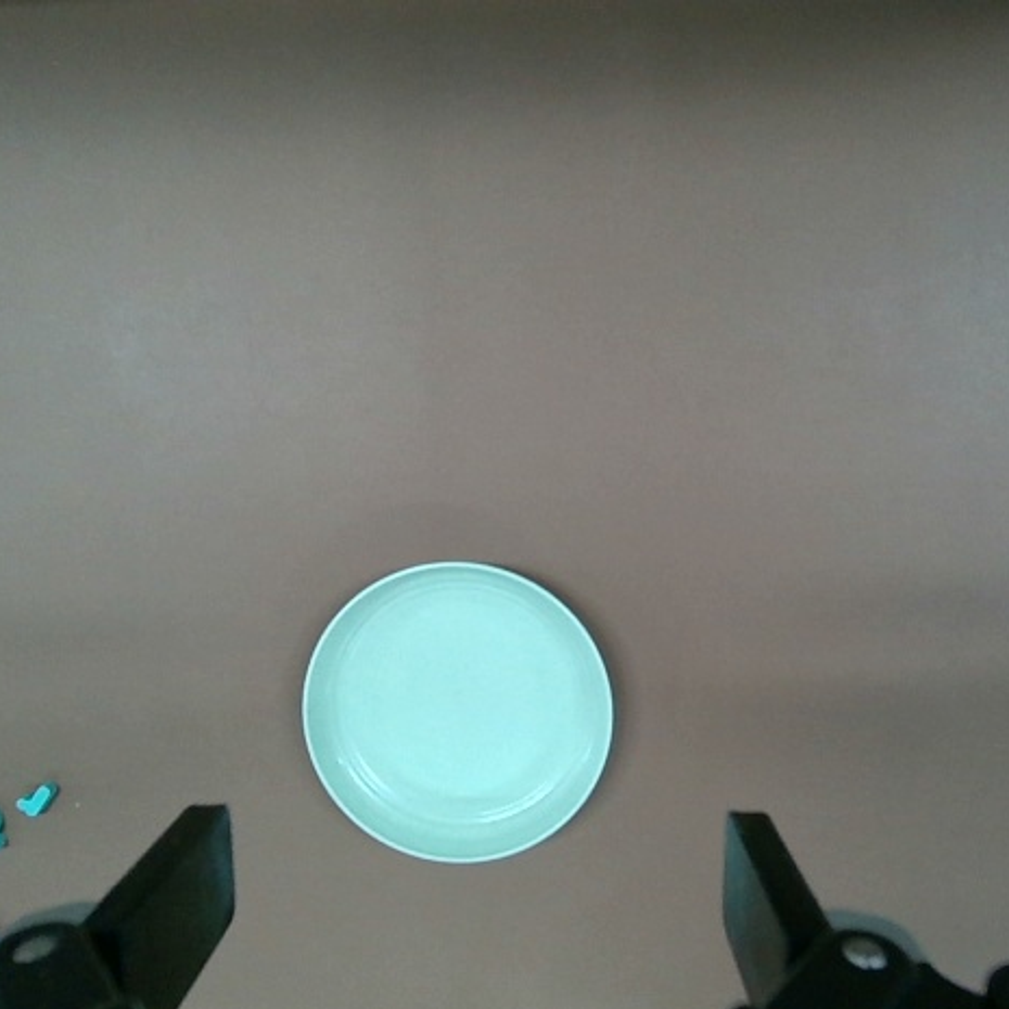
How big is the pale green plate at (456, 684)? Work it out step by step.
Actual span ≈ 19.8 cm
Edge pixels: (304, 711), (610, 711)
Span in pixels = 610 - 304 = 306 px
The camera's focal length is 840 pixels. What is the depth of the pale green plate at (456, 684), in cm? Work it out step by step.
Depth = focal length · actual span / span in pixels = 840 · 19.8 / 306 = 54.4 cm
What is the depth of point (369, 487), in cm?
54.8
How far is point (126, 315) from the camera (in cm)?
54.4
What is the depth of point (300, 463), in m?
0.549
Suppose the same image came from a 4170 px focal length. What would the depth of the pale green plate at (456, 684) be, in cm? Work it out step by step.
Depth = focal length · actual span / span in pixels = 4170 · 19.8 / 306 = 269.8 cm
